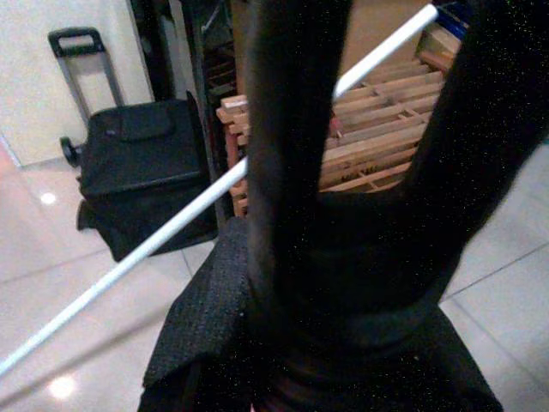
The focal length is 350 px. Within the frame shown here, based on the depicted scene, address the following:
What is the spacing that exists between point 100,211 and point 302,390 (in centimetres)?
88.8

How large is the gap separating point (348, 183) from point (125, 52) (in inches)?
39.05

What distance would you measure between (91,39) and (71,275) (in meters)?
0.74

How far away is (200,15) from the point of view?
55.7 cm

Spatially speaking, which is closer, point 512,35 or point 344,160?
point 512,35

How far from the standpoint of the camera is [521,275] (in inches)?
36.29

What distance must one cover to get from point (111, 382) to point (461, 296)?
83.5 cm

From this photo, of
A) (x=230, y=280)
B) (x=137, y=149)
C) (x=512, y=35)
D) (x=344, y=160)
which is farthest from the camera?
(x=137, y=149)

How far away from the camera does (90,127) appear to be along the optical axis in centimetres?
103.8

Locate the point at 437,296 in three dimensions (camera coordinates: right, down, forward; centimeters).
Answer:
(2.9, 1.7, 6.3)

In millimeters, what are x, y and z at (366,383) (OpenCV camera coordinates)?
(16, 31, 62)

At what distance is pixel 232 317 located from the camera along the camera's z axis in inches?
2.37

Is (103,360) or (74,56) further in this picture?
(74,56)

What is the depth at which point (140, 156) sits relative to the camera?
0.91m

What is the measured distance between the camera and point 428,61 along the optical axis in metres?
0.79

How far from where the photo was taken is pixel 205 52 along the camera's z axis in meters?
0.60

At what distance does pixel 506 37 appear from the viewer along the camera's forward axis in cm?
4.1
